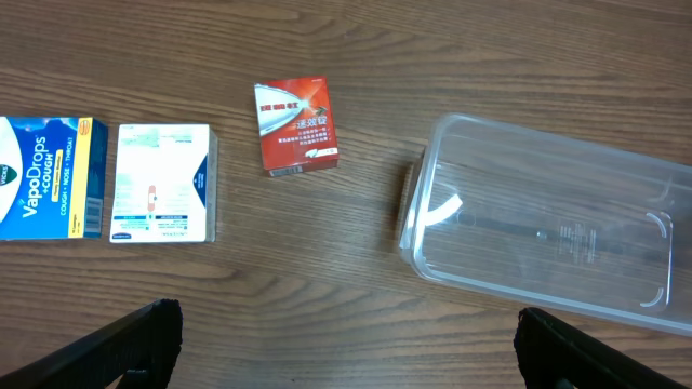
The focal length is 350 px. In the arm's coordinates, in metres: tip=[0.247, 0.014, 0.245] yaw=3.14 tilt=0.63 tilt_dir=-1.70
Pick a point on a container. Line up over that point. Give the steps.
Container: pixel (546, 217)
Going straight down, the gripper lands at: (321, 272)
Gap right in the image ≈ 0.238 m
Gap up in the image ≈ 0.056 m
Image right, in the arm's axes = (cos(yaw), sin(yaw)) = (cos(3.14), sin(3.14)) = (-1.000, 0.002)
Image up, in the arm's axes = (-sin(yaw), cos(yaw)) = (-0.002, -1.000)
Move = gap right × image right + gap up × image up = 0.238 × (-1.000, 0.002) + 0.056 × (-0.002, -1.000) = (-0.238, -0.056) m
New position = tip + move = (0.247, 0.014) + (-0.238, -0.056) = (0.009, -0.042) m
Length of the move = √((-0.238)² + (-0.056)²) = 0.244 m
Lined up to begin with (within 0.02 m)? 0.244 ≥ 0.02, so no
